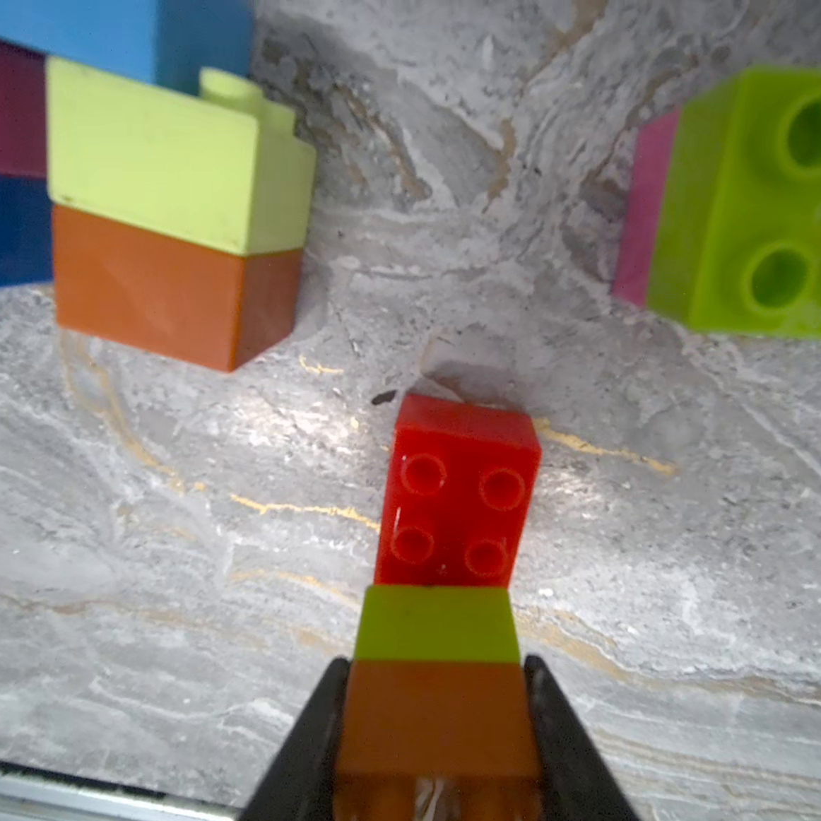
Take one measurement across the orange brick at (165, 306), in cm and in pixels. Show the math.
Physical size: about 1.8 cm
Opposite edges: (157, 352), (178, 239)
Apparent size = sqrt((178 - 157)^2 + (352 - 239)^2) = 115 px
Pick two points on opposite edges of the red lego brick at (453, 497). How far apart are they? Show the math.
Physical size: about 2.9 cm
Opposite edges: (386, 487), (527, 509)
Apparent size = sqrt((527 - 386)^2 + (509 - 487)^2) = 143 px
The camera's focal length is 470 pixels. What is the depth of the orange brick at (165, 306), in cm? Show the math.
Distance from the camera = focal length * physical size / apparent size = 470 * 1.8 / 115 = 7.4 cm
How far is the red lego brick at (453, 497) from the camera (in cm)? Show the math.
Distance from the camera = focal length * physical size / apparent size = 470 * 2.9 / 143 = 9.5 cm
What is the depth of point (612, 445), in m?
0.12
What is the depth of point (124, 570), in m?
0.13
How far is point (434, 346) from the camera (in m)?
0.11
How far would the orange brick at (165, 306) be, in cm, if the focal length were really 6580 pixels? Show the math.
Distance from the camera = focal length * physical size / apparent size = 6580 * 1.8 / 115 = 103.0 cm
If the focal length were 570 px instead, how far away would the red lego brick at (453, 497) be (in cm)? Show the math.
Distance from the camera = focal length * physical size / apparent size = 570 * 2.9 / 143 = 11.6 cm
